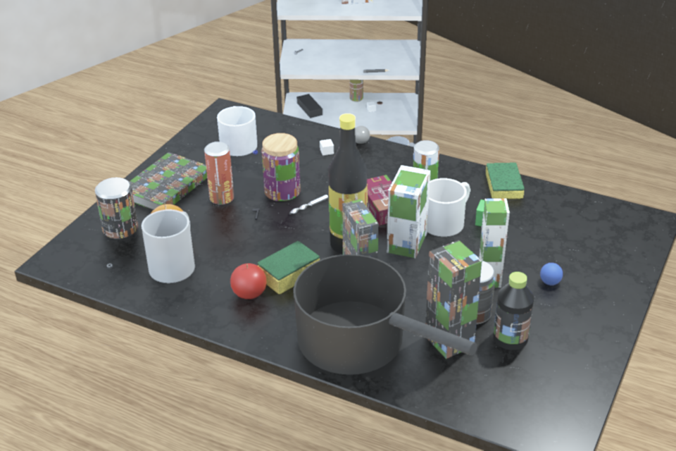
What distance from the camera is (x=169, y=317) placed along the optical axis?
1.889 meters

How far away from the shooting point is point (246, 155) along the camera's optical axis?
2336 millimetres

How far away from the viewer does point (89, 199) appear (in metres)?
3.791

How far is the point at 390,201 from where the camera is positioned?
77.07 inches

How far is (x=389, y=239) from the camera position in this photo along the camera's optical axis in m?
2.015

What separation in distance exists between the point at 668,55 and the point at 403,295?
102.64 inches

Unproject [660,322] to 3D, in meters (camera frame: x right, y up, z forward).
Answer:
(1.037, -0.312, 3.205)

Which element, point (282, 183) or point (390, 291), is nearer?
point (390, 291)

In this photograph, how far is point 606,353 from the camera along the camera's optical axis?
179.8cm

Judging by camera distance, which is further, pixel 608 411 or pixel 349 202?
pixel 349 202

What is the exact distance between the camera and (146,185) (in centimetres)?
220.1

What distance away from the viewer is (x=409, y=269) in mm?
1994

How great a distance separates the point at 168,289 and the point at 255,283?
186mm

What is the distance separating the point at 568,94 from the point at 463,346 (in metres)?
2.985

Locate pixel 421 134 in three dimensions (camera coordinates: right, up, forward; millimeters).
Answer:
(309, 338, 3686)

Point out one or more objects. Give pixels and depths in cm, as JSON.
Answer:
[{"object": "box", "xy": [408, 211], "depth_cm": 195.8}, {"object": "book", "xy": [167, 181], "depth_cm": 221.3}]

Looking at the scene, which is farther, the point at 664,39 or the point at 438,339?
the point at 664,39

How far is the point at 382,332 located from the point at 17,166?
266.2cm
